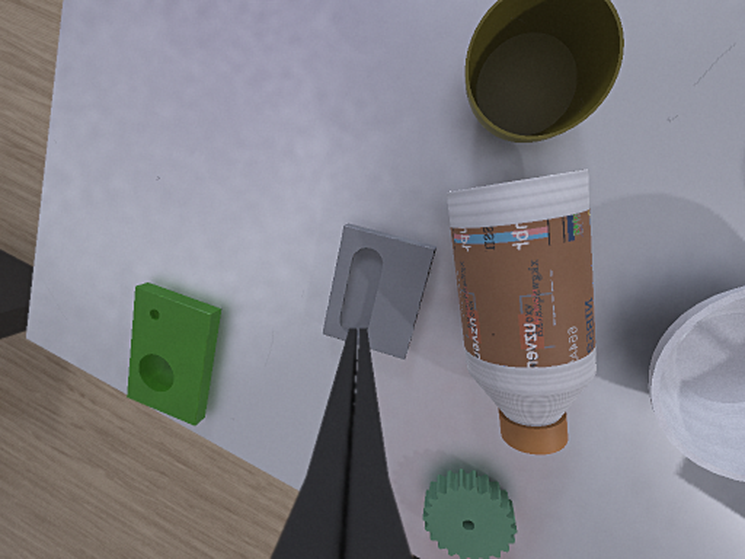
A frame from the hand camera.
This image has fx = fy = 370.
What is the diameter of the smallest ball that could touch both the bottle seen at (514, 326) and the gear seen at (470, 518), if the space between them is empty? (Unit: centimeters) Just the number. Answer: 5
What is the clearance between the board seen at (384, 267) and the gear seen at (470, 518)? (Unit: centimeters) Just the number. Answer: 8
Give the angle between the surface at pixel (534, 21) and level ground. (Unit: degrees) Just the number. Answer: 77
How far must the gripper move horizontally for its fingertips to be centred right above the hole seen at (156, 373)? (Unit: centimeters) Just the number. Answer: 18
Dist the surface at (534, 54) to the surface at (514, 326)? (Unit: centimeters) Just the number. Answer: 12
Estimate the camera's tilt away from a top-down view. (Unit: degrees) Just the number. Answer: 19
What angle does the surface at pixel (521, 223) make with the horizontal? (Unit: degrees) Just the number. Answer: 3
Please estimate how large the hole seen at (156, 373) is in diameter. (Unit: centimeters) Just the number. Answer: 3
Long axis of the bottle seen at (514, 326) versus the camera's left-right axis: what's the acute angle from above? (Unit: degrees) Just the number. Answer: 81
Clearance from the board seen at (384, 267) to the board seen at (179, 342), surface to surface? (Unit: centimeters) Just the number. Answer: 7
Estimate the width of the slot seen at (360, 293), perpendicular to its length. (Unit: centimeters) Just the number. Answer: 2
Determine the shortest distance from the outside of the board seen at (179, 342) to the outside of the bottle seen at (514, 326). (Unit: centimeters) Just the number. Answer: 15
